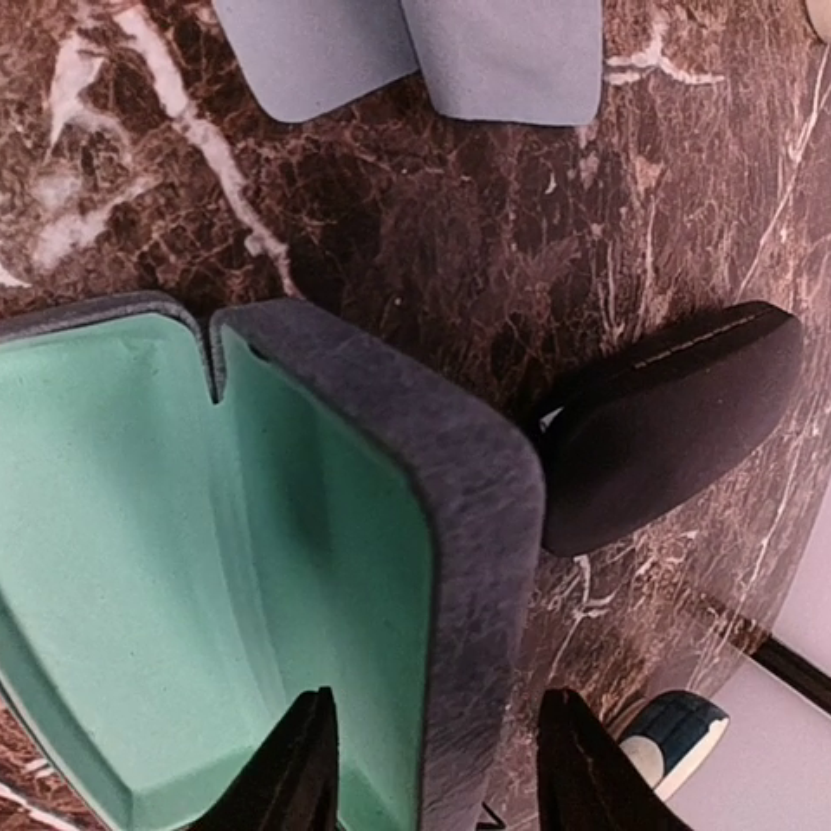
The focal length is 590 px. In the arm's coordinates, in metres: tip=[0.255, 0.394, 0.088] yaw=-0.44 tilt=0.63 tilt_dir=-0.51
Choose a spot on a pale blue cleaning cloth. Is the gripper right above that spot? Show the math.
Pale blue cleaning cloth: at (518, 61)
Going straight down, the gripper lands at: (437, 717)
Error right in the picture ≈ 0.071 m
Error up in the picture ≈ 0.107 m
Picture right, in the arm's axes = (cos(yaw), sin(yaw)) = (cos(-0.44), sin(-0.44)) = (0.905, -0.426)
Picture up, in the arm's axes = (-sin(yaw), cos(yaw)) = (0.426, 0.905)
Move = error right × picture right + error up × picture up = 0.071 × (0.905, -0.426) + 0.107 × (0.426, 0.905) = (0.110, 0.067) m
Goal = tip + move = (0.255, 0.394) + (0.110, 0.067) = (0.365, 0.461) m
Distance to move = √(0.110² + 0.067²) = 0.129 m
Lined up (within 0.02 m)? 0.129 ≥ 0.02, so no
